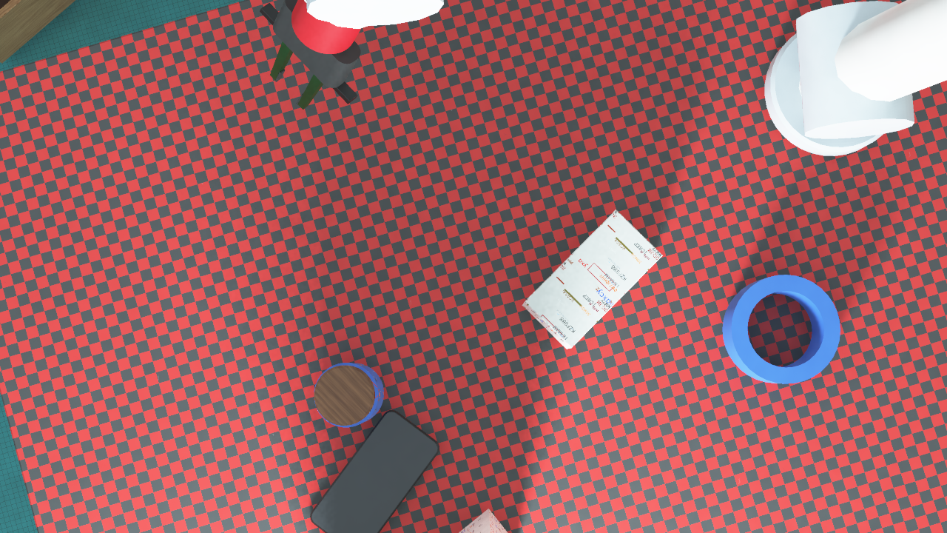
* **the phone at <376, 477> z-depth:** 134 centimeters.
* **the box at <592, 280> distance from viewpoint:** 129 centimeters.
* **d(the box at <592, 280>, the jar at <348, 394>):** 26 centimeters.
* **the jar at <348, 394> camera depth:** 125 centimeters.
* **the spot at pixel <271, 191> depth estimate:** 137 centimeters.
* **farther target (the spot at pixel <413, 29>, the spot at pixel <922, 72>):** The spot at pixel <413, 29>.
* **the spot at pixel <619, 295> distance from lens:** 129 centimeters.
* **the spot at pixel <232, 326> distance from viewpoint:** 136 centimeters.
